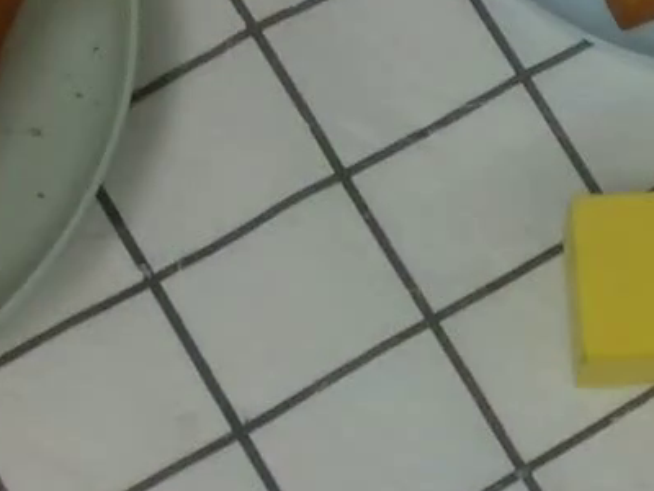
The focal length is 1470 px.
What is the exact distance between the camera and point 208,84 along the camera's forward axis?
0.355 meters

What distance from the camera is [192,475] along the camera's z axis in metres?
0.331

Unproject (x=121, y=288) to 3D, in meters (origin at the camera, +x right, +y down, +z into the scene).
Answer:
(-0.045, 0.010, 0.344)

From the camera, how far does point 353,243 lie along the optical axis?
0.342 meters

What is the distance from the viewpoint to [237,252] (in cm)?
34.4

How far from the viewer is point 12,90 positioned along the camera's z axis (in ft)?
1.166

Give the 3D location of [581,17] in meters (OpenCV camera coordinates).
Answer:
(0.059, -0.054, 0.347)

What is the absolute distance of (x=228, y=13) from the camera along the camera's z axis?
0.359m

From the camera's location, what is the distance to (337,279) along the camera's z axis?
1.115 feet

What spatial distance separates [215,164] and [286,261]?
0.092 ft

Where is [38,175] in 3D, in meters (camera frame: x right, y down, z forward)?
(-0.063, -0.015, 0.350)

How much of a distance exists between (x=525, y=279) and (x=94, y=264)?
0.315ft

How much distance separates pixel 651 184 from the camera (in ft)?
1.111

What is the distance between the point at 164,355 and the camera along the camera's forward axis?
0.339m
